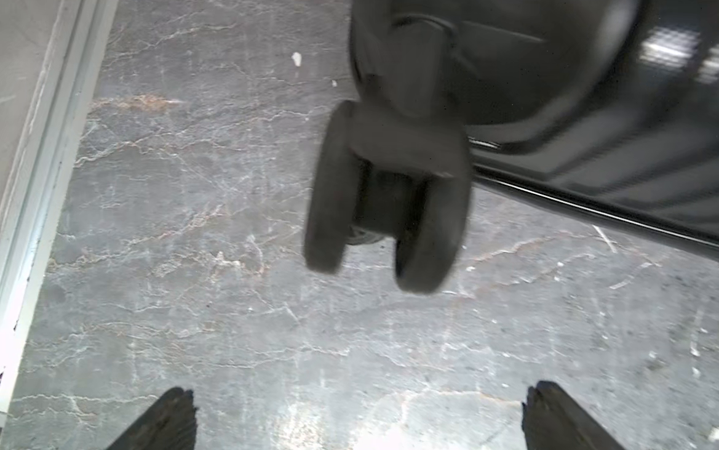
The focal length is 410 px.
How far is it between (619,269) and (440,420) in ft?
0.520

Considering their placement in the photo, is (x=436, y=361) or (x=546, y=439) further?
(x=436, y=361)

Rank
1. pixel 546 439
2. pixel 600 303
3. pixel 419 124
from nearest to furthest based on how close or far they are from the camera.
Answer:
pixel 546 439 → pixel 419 124 → pixel 600 303

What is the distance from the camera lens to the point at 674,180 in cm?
13.1

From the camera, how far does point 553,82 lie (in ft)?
0.357

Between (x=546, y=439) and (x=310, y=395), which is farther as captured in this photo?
(x=310, y=395)

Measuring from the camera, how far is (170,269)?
307mm

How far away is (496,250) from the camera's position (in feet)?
0.972

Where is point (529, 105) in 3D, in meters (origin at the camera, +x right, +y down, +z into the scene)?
(0.050, -0.033, 0.119)

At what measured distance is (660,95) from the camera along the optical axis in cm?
9.9

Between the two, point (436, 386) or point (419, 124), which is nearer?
point (419, 124)

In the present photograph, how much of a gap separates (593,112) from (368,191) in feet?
0.214

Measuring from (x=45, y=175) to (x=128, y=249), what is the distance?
0.098 metres

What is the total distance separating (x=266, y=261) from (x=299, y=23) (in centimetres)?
17.1

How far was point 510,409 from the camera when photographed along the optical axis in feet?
0.964

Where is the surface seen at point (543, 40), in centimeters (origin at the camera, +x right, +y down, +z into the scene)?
(4.7, -4.4, 10.2)

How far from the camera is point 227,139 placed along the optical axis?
30.8 centimetres

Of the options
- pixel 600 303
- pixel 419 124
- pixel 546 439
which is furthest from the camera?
pixel 600 303

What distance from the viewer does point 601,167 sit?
5.43 inches

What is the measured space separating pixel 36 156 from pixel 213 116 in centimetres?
16.1

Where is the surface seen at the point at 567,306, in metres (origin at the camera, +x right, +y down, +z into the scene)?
(0.145, 0.052, 0.293)

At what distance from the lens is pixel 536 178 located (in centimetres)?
16.6

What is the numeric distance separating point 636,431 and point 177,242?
0.341 meters
